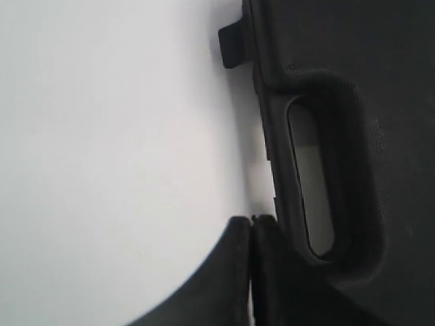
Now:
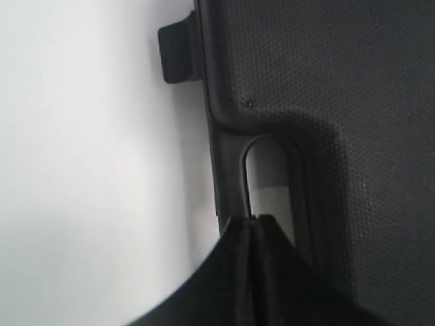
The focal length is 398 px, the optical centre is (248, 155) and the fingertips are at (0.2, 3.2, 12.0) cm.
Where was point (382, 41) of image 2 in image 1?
[384, 19]
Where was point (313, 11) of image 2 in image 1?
out of view
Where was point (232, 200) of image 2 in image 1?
[281, 143]
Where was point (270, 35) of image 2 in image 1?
[305, 16]
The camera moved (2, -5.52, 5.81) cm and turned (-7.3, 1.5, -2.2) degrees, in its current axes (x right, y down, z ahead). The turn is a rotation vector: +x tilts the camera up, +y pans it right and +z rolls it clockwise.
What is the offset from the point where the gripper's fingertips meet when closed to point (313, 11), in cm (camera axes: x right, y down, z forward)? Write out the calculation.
In image 1: out of view, so can't triangulate
Depth ≈ 15.6 cm
Right of the camera = (x - centre x) × depth / focal length = (313 - 248) × 15.6 / 398 = 2.5 cm
Down from the camera = (y - centre y) × depth / focal length = (11 - 155) × 15.6 / 398 = -5.6 cm
From the fingertips = (right, down, depth) - fingertips = (2.5, -5.6, 15.6) - (0.2, 3.2, 12.0) = (2.3, -8.8, 3.6) cm
Between the fingers? no
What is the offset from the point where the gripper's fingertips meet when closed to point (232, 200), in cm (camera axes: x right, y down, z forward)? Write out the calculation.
In image 1: (281, 143)
Lens distortion: small
With the camera's turn undone = (281, 143) rotated by (7.3, -1.5, 2.2) degrees = (272, 93)
Parallax in y = 93 - 200 = -107 px
Pixels from centre = 93 - 155 = -62 px
Depth = (focal length × move down - pixels from centre × move ahead) / parallax = (398 × (-5.52) - (-62) × 5.81) / (-107) = (-2196.96 - (-360.22)) / (-107) = -1836.74 / (-107) = 17.2 cm
Right of the camera = (x - centre x) × depth / focal length = (232 - 248) × 17.2 / 398 = -0.7 cm
Down from the camera = (y - centre y) × depth / focal length = (200 - 155) × 17.2 / 398 = 1.9 cm
From the fingertips = (right, down, depth) - fingertips = (-0.7, 1.9, 17.2) - (0.2, 3.2, 12.0) = (-0.9, -1.3, 5.2) cm
Between the fingers? no
